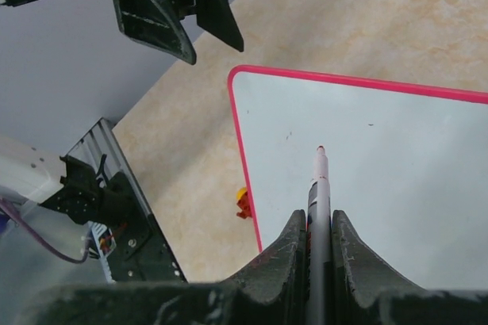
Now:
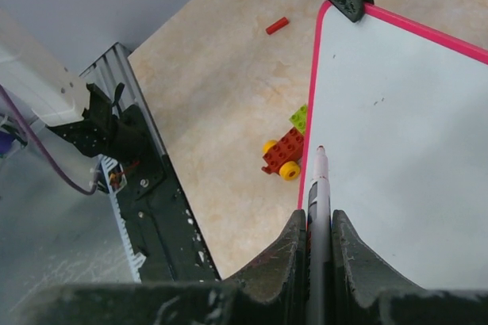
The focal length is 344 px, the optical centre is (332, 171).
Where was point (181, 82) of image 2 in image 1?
[161, 146]
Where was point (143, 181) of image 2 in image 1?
[131, 242]
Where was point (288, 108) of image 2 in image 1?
hidden
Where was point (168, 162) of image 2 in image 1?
[154, 221]
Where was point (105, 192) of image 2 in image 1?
[96, 257]
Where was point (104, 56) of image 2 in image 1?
[90, 132]
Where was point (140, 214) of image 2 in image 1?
[130, 273]
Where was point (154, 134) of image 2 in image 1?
[139, 196]
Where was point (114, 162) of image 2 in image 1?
[104, 228]
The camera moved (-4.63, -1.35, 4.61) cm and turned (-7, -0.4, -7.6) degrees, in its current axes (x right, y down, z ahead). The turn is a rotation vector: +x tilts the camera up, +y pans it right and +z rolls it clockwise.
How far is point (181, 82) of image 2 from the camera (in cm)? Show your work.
In image 1: (161, 146)
Lens distortion: small
Without the rotation = (161, 146) rotated by (7, 0.4, 7.6) degrees = (168, 81)
Shift in x = 168 - 181 = -13 px
Pixels from centre = 168 - 332 = -164 px
Depth = (focal length · move right - pixels from centre · move ahead) / shift = (344 · (-4.63) - (-164) · 4.61) / (-13) = (-1592.72 - (-756.04)) / (-13) = -836.68 / (-13) = 64.4 cm
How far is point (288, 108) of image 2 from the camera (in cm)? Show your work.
In image 1: hidden, so can't triangulate
Estimated depth ≈ 52.9 cm
